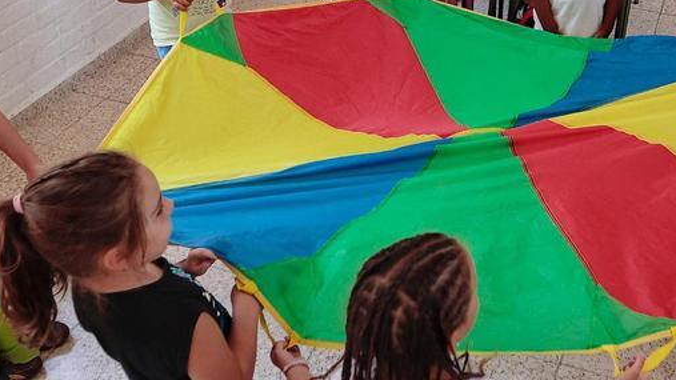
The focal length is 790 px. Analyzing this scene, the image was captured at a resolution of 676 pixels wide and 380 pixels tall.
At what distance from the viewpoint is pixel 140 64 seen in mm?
3896

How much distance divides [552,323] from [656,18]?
284 centimetres

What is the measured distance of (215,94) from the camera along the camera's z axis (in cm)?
234

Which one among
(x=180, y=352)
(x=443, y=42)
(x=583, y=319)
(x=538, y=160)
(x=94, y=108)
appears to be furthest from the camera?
(x=94, y=108)

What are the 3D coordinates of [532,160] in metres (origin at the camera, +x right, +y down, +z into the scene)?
(0.53, -0.08, 2.08)

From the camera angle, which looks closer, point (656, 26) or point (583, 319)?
point (583, 319)

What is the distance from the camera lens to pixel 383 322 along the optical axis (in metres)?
1.09

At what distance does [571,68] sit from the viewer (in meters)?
2.37

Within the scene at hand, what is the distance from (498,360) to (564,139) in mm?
713

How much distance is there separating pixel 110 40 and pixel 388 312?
10.5 ft

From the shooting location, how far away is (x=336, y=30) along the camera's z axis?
8.31ft

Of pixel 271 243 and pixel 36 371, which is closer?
pixel 271 243

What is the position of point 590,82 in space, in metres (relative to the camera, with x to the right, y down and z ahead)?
(0.77, -0.33, 2.33)

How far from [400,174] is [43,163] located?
1697 millimetres

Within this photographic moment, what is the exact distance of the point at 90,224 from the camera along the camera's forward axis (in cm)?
127

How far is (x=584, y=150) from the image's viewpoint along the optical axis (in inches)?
82.1

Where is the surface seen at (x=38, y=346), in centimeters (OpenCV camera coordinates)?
(-53, 28, 149)

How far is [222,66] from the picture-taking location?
2400mm

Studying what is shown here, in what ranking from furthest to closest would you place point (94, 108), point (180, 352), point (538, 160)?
point (94, 108)
point (538, 160)
point (180, 352)

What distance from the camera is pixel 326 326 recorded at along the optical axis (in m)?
1.77

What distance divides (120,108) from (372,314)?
274 centimetres

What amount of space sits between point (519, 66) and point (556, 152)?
432 millimetres

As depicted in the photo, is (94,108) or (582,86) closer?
(582,86)
